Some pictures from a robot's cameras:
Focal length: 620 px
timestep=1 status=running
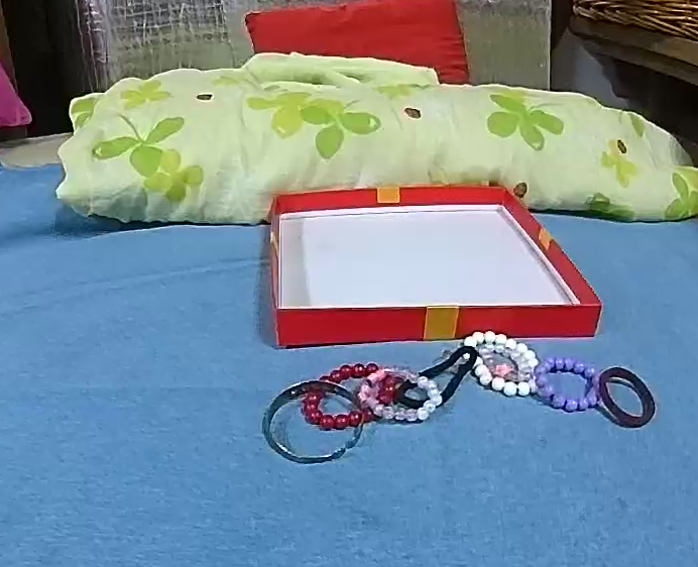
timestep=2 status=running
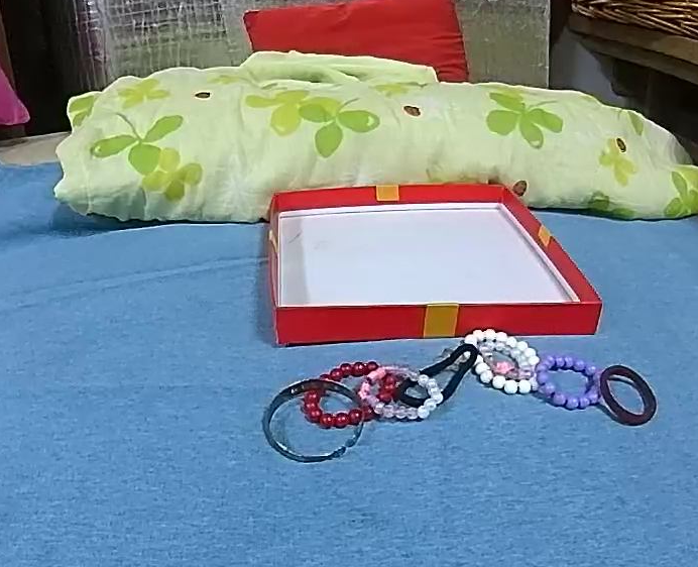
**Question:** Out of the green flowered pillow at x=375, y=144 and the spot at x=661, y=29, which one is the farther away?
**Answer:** spot at x=661, y=29

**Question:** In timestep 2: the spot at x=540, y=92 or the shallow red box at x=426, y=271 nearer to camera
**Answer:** shallow red box at x=426, y=271

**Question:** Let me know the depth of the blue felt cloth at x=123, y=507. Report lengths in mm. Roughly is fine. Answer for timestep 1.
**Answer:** 328

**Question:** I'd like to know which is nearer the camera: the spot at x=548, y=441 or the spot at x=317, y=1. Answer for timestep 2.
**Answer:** spot at x=548, y=441

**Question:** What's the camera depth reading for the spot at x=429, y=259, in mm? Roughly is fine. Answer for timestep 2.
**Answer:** 590

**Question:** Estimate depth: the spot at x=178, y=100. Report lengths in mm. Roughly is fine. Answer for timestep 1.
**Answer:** 731

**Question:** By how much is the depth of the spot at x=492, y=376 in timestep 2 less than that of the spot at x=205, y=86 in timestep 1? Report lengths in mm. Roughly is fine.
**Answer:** 351

